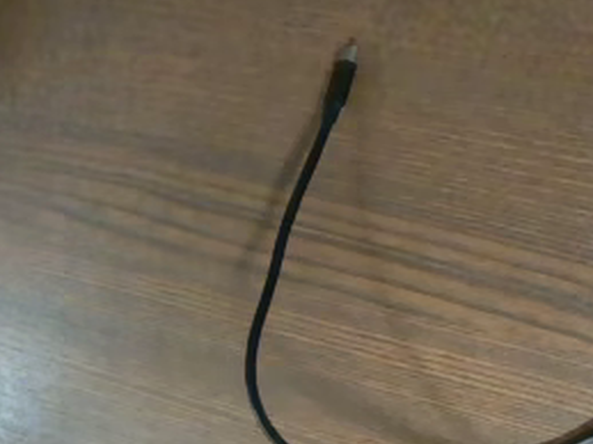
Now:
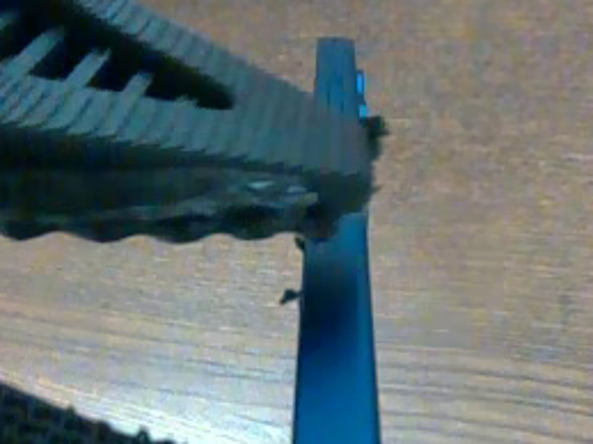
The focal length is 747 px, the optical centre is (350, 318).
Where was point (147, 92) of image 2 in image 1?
moved
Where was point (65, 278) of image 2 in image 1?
out of view
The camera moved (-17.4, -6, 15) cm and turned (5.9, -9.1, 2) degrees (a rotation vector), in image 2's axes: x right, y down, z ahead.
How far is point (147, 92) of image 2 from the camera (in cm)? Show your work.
In image 1: it moved, so can't triangulate
Depth: about 7.5 cm
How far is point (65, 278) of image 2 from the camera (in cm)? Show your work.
In image 1: out of view, so can't triangulate
Depth: about 33.5 cm
